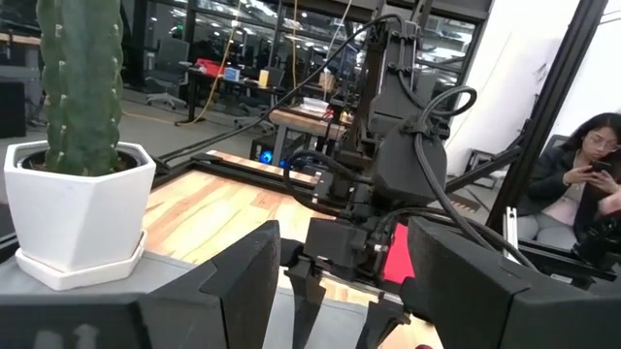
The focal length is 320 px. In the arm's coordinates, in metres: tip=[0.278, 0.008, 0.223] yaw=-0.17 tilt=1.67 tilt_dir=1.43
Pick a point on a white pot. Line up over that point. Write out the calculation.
White pot: at (72, 213)
Where the gripper would land: below the picture
Gap right in the picture ≈ -0.228 m
Gap up in the picture ≈ 0.190 m
Picture right, in the arm's axes = (cos(yaw), sin(yaw)) = (cos(-0.17), sin(-0.17)) = (0.986, -0.169)
Picture up, in the arm's axes = (-sin(yaw), cos(yaw)) = (0.169, 0.986)
Move = gap right × picture right + gap up × picture up = -0.228 × (0.986, -0.169) + 0.190 × (0.169, 0.986) = (-0.193, 0.226) m
Target = tip + move = (0.278, 0.008) + (-0.193, 0.226) = (0.085, 0.234) m
Length of the move = √((-0.193)² + 0.226²) = 0.297 m
Lined up already (within 0.02 m)? 0.297 ≥ 0.02, so no
